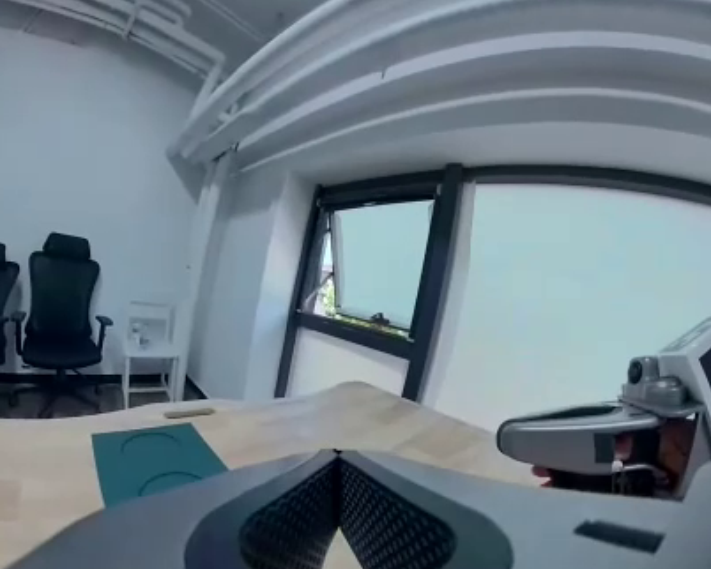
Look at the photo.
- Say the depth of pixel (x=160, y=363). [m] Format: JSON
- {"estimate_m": 1.97}
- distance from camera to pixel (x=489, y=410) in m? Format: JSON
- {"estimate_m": 1.04}
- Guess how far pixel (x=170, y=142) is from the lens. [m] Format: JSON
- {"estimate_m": 1.85}
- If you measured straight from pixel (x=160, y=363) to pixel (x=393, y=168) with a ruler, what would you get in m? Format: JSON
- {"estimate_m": 2.40}
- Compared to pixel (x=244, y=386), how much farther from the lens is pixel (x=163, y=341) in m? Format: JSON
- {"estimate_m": 0.35}
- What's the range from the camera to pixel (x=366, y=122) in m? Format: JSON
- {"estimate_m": 1.31}
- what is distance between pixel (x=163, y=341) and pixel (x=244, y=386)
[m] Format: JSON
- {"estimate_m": 0.97}
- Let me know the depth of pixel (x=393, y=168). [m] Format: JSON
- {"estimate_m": 1.44}
